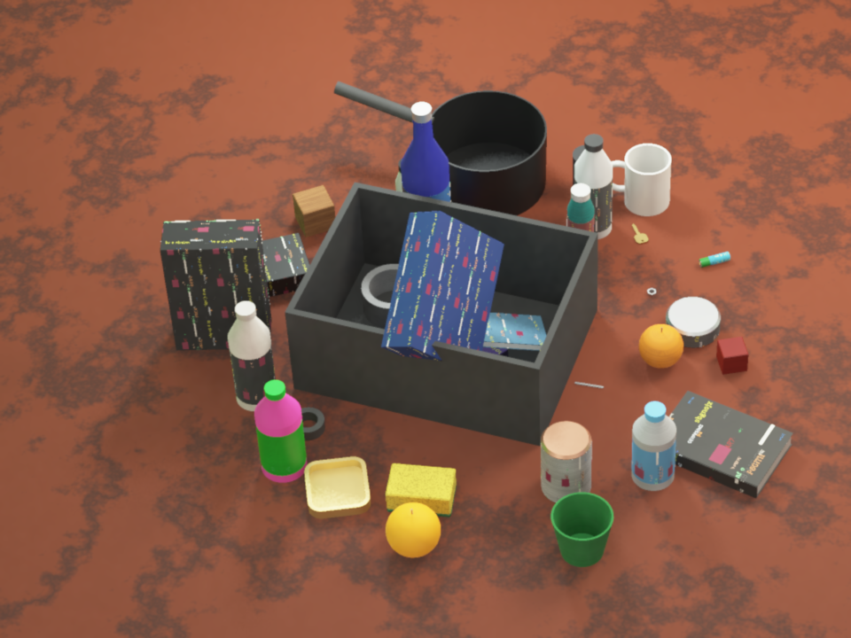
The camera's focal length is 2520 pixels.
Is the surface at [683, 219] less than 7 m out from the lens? yes
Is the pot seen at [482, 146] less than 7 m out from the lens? yes
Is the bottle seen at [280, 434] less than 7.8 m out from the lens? yes
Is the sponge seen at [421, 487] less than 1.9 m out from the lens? no
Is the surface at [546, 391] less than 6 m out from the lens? yes
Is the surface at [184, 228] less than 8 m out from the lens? yes
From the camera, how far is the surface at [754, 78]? roughly 4.37 m
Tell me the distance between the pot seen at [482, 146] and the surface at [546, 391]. roughly 0.65 m
